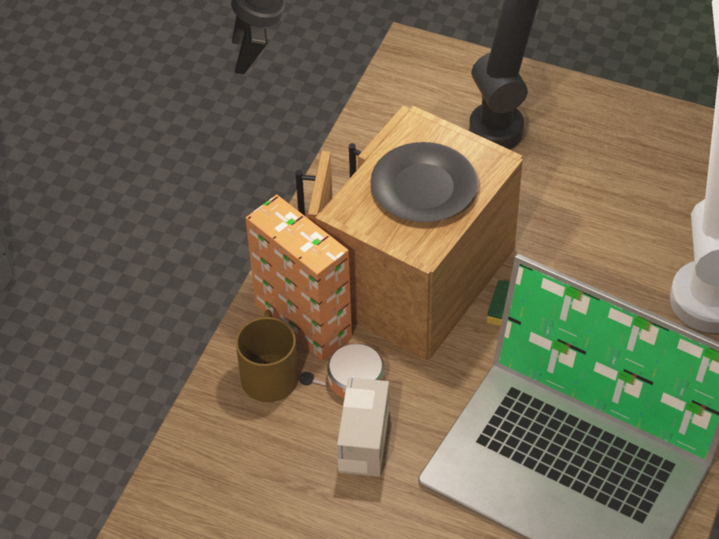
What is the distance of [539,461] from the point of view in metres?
2.310

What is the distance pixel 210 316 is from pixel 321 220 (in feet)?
4.227

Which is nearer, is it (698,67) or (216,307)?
(216,307)

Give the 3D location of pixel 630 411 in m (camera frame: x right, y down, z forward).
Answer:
(0.388, 0.204, 2.322)

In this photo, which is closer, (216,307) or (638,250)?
(638,250)

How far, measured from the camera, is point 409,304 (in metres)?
2.356

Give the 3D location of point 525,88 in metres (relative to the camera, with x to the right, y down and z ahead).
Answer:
(0.267, -0.291, 2.604)

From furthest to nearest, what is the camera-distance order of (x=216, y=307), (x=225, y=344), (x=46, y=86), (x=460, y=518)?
(x=46, y=86), (x=216, y=307), (x=225, y=344), (x=460, y=518)

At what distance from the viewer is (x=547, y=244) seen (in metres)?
2.572

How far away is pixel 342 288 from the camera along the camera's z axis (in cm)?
235.2

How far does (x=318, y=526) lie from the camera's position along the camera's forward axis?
2.265m

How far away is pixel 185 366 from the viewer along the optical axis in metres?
3.499

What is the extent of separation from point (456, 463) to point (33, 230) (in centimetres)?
173.0

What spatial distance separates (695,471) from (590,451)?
149mm

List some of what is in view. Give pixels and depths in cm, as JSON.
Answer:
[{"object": "key", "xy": [309, 379], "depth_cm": 241.5}, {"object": "mug", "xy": [267, 358], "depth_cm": 243.9}]

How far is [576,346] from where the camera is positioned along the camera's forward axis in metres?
2.307

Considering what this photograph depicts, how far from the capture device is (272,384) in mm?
2361

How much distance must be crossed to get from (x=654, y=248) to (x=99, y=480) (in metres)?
1.343
